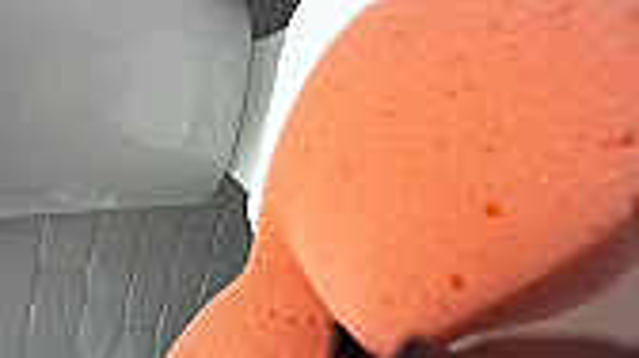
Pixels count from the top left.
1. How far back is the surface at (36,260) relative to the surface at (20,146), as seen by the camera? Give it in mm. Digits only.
219
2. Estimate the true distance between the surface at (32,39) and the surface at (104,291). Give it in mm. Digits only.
514
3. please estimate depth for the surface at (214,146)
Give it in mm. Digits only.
498
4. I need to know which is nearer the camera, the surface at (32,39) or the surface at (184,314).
surface at (32,39)
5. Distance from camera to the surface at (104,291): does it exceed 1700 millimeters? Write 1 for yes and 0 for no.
0
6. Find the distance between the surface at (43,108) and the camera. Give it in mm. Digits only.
364
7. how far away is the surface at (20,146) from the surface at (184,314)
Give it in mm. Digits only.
567
